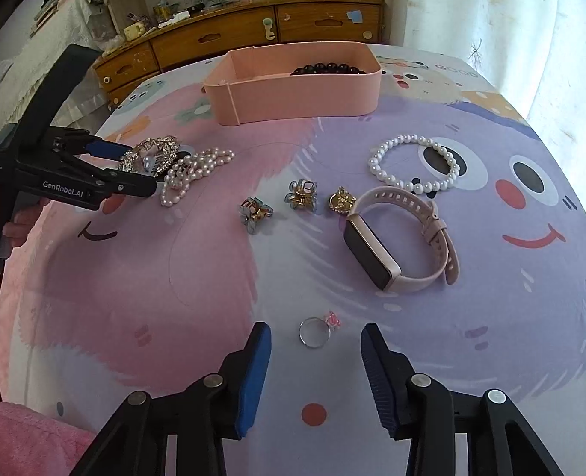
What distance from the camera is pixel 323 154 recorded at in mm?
207

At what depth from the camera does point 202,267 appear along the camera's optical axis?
0.164m

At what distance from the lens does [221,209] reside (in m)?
0.189

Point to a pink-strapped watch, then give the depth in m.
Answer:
(397,239), 0.157 m

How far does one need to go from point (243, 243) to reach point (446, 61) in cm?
48.4

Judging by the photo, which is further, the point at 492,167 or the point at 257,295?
the point at 492,167

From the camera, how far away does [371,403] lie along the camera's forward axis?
109 millimetres

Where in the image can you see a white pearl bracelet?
(414, 166)

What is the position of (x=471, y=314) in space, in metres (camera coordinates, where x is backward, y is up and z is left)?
(-0.124, -0.043, -0.105)

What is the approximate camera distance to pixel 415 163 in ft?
0.631

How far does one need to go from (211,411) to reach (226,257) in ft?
0.379

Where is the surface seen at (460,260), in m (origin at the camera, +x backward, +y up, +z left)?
(-0.144, -0.012, -0.107)

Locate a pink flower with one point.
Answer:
(315, 333)

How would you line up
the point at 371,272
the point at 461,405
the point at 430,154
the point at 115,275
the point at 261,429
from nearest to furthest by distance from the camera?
the point at 461,405, the point at 261,429, the point at 371,272, the point at 115,275, the point at 430,154

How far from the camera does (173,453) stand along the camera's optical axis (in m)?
0.106

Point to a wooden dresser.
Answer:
(260, 29)

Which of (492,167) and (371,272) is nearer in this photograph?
(371,272)

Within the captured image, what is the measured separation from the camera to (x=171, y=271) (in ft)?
0.547

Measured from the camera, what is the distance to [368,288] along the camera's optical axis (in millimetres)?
143

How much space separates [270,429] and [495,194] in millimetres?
235

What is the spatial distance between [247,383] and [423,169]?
19.5cm
